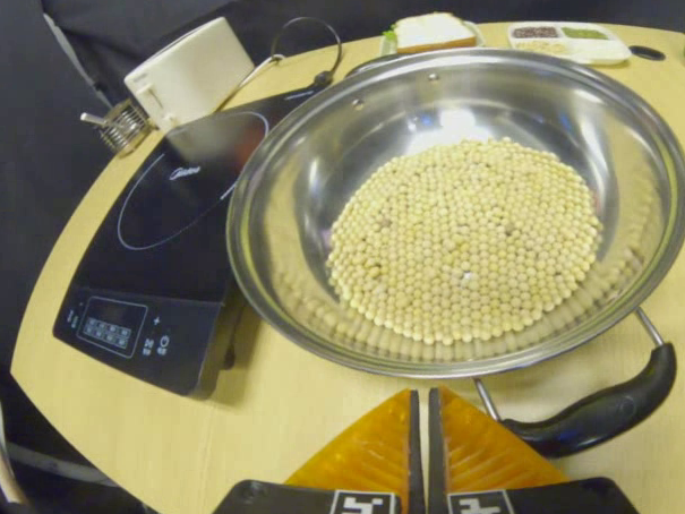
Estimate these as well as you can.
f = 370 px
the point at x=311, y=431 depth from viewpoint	20.8 centimeters
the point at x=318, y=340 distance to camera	17.4 centimeters
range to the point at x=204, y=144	38.5 centimeters
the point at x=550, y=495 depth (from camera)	5.6 centimeters
